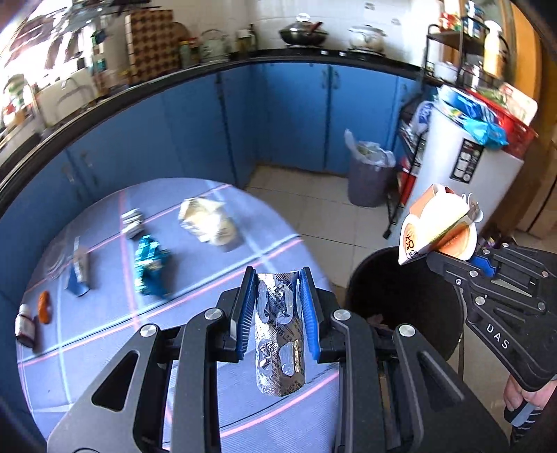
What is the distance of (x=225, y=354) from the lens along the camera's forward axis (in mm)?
63

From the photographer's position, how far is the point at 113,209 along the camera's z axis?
32.4 centimetres

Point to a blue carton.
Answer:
(78, 270)

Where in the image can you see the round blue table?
(194, 310)

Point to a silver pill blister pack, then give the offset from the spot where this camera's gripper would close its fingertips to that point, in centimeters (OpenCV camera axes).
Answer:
(279, 334), offset (0.1, 2.0, -3.3)

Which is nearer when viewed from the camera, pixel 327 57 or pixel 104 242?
pixel 104 242

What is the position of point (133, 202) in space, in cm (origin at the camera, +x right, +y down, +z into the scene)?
(-26.9, -4.0, 33.4)

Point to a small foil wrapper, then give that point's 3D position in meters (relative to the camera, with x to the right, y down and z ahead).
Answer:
[131, 220], at (-0.234, -0.004, 0.285)

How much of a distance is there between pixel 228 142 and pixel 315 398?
3.587 feet

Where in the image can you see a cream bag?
(209, 223)

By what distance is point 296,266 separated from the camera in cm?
23.8

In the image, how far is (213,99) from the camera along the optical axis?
802 mm

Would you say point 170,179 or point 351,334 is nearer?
point 351,334

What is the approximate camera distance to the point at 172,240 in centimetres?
27.1

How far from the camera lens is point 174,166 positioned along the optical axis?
0.707 metres

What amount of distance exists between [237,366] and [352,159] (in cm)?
110.9

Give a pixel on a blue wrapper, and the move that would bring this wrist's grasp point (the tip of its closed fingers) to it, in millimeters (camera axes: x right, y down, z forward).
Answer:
(149, 264), offset (-148, 12, 83)

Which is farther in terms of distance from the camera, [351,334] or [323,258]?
[323,258]

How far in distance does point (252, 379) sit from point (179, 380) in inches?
5.74

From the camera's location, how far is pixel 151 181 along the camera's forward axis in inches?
14.84

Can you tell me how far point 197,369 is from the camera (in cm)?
4.8

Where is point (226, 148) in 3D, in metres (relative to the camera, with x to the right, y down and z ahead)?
(-0.261, -0.384, 1.030)

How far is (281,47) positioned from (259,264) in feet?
5.636
